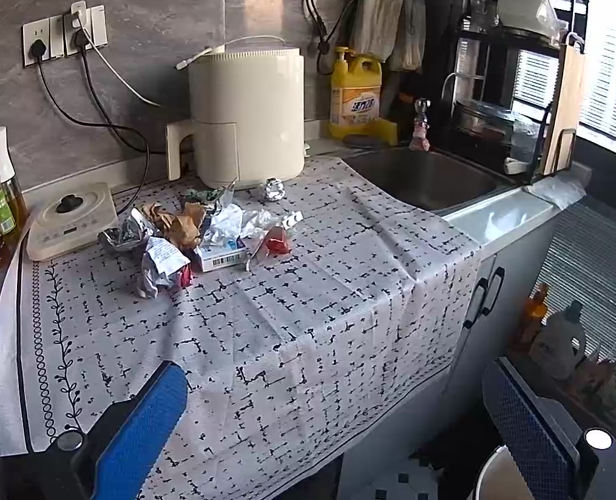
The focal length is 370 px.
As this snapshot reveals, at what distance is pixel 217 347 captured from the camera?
37.3 cm

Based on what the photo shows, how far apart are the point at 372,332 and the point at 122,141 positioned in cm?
64.4

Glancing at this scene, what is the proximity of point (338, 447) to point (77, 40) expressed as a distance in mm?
882

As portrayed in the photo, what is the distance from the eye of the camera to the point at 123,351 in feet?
1.19

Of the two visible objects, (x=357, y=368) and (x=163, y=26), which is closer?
(x=357, y=368)

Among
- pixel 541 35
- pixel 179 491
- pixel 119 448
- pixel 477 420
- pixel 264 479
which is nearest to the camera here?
pixel 119 448

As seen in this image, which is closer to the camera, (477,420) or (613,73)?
(613,73)

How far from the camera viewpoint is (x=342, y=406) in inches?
19.16

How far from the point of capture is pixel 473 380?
3.188 ft

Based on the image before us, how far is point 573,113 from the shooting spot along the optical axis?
0.67 metres

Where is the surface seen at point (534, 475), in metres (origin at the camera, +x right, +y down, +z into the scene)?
(0.057, 0.058, 0.069)

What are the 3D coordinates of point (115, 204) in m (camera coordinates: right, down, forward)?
(-0.379, -0.091, 0.662)

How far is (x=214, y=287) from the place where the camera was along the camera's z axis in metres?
0.46

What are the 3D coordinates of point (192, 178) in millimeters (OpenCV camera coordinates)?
(-241, -150, 744)

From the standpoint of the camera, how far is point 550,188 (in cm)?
73.5

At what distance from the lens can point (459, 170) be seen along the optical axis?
2.786ft

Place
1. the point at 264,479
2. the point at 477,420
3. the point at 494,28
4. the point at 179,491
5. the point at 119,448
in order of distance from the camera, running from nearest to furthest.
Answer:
the point at 119,448
the point at 179,491
the point at 264,479
the point at 494,28
the point at 477,420

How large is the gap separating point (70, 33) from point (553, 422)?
839 mm

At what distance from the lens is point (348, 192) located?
67.2 centimetres

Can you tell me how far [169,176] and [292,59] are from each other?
1.042 ft

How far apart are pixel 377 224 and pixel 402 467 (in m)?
0.96

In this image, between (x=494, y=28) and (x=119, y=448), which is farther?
(x=494, y=28)

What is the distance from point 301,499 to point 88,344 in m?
0.59
